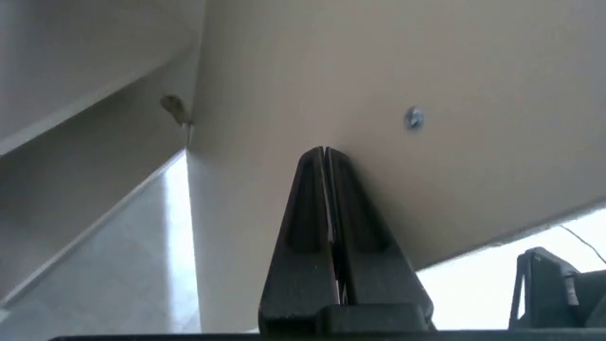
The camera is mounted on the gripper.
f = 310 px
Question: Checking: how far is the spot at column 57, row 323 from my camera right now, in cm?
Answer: Around 54.5 cm

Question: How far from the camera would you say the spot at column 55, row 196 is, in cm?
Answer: Around 48.3 cm

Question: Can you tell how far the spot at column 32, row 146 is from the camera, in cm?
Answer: Around 49.7 cm

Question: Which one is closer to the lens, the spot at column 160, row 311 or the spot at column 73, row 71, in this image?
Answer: The spot at column 73, row 71

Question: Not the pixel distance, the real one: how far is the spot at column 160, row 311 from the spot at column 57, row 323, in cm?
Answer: Around 16.8 cm

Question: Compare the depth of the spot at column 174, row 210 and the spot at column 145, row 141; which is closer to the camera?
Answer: The spot at column 145, row 141

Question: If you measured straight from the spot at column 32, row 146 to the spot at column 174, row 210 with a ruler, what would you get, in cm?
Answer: Around 30.2 cm

